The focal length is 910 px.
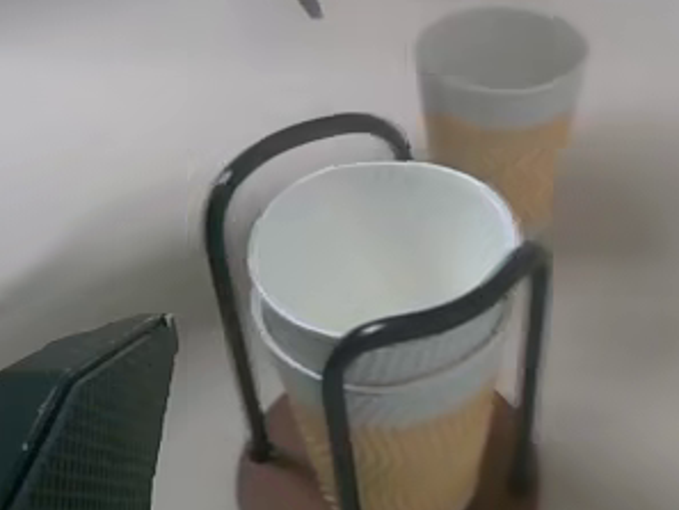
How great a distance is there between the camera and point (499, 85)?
38.1cm

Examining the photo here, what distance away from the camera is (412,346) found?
0.21 meters

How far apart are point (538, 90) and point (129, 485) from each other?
284 mm

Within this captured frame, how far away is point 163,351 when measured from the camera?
9.9 cm

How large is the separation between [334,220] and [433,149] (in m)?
0.14

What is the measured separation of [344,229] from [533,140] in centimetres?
13.6

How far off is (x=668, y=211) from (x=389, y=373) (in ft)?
0.79

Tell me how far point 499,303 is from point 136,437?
13.8cm

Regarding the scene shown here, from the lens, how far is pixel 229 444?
1.080 ft

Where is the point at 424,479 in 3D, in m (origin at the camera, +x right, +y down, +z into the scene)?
(0.024, 0.063, 0.254)

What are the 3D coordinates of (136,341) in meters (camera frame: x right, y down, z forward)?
(-0.020, 0.009, 0.091)

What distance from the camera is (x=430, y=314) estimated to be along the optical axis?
201mm

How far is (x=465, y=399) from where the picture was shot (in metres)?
0.24

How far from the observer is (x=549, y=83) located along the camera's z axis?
0.38m

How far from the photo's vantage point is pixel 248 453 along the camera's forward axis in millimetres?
317

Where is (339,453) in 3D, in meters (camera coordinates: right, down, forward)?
(0.000, 0.051, 0.230)

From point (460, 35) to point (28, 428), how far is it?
1.105 ft

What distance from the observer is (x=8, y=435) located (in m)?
0.07
